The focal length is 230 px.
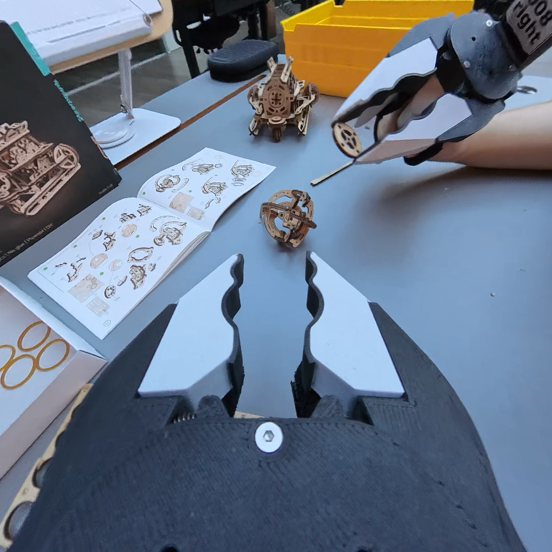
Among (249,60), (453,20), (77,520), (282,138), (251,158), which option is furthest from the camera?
(249,60)

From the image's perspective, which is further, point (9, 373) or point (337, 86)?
point (337, 86)

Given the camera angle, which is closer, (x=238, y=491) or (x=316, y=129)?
(x=238, y=491)

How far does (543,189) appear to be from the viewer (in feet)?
0.922

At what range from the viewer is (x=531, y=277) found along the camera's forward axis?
217 millimetres

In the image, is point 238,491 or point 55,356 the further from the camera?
point 55,356

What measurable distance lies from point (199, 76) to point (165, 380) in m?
0.782

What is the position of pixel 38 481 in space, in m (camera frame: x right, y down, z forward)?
(-0.161, 0.139, 0.157)

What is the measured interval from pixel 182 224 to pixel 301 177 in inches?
6.89

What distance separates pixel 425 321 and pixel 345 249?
0.330 feet

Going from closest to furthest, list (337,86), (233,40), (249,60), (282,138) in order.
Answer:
1. (282,138)
2. (337,86)
3. (249,60)
4. (233,40)

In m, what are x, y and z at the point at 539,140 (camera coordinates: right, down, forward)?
(0.300, -0.155, 0.264)

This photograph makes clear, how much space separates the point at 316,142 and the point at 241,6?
2.533m

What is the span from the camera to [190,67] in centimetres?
203.9

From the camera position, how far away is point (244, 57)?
1.772 feet

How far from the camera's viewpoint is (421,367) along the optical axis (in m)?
0.069

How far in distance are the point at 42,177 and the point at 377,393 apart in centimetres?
39.4

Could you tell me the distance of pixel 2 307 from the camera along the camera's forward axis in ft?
0.782

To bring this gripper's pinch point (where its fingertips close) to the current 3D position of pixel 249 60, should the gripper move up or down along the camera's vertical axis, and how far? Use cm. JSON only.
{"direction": "up", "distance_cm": 48.7}

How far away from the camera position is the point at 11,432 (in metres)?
0.152

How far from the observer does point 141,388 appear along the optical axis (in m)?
0.064

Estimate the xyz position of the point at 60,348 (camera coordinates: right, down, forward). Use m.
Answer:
(-0.194, 0.066, 0.209)

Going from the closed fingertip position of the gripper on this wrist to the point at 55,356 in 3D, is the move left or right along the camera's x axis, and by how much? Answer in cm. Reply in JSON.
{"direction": "left", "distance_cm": 19.4}

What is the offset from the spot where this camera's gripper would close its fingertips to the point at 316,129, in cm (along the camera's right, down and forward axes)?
(7.2, -24.0, 25.0)

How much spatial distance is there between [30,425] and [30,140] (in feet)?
0.928

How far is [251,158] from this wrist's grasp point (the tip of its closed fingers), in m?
0.275

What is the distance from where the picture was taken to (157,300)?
0.232m
